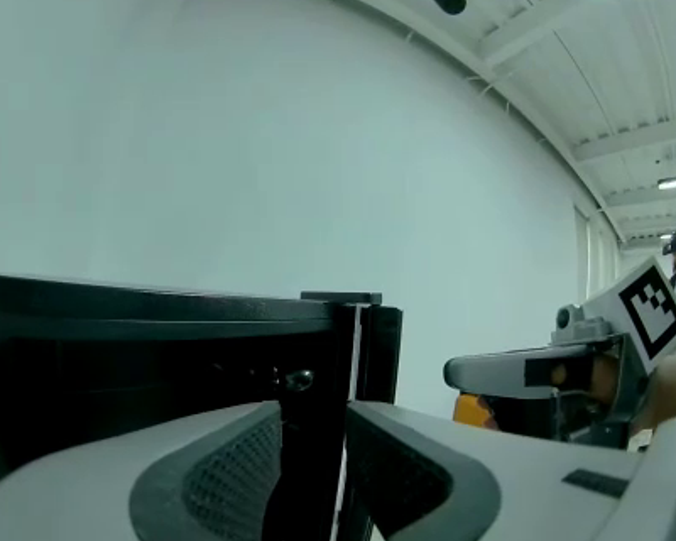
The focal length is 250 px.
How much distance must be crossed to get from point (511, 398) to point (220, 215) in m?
0.913

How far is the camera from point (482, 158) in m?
1.608

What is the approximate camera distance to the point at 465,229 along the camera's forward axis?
145.6cm

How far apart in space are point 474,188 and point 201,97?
5.180ft

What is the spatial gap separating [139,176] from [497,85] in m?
2.547

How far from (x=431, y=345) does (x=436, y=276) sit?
0.364 metres

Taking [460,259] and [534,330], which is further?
[534,330]

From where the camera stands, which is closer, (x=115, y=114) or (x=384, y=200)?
(x=115, y=114)

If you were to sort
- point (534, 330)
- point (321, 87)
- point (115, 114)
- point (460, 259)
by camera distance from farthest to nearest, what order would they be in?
point (534, 330)
point (460, 259)
point (321, 87)
point (115, 114)

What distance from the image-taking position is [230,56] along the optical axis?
0.852 meters

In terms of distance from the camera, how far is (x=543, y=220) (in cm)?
206.3

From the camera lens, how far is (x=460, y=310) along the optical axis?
140.6cm

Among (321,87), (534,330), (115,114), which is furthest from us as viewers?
(534,330)

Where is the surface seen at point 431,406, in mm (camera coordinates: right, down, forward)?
(534, 752, 1301)

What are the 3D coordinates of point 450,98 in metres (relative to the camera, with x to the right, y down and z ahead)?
(0.789, -1.162, 1.507)

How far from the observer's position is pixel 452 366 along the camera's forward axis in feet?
0.629

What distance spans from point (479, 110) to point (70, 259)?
2520 millimetres

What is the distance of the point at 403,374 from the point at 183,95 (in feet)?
5.100

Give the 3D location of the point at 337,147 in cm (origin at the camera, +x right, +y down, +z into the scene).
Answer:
(0.4, -54.7, 107.7)

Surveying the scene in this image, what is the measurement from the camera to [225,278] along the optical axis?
83.8 cm

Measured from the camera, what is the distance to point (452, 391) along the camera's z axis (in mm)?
1378

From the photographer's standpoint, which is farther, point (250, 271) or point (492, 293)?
point (492, 293)

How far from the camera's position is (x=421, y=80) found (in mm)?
1387
